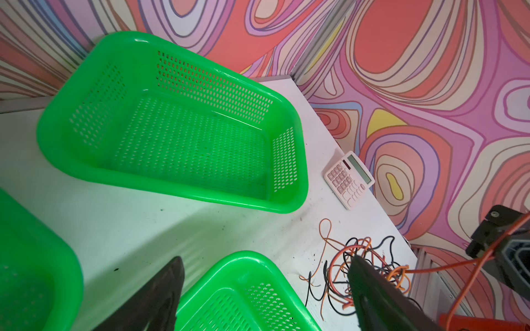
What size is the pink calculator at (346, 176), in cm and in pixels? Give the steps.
True span ≈ 11.8 cm
Edges: (335, 163), (362, 194)
Span in the image = √((362 − 335)² + (194 − 163)²) = 41 px
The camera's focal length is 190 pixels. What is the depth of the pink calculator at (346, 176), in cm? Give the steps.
Distance = focal length × true span ÷ span in the image = 190 × 11.8 ÷ 41 = 54.7 cm
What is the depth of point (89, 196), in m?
0.270
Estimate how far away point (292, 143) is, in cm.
41.2
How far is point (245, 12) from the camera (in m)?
0.415
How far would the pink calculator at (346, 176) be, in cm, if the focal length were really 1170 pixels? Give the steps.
Distance = focal length × true span ÷ span in the image = 1170 × 11.8 ÷ 41 = 336.7 cm
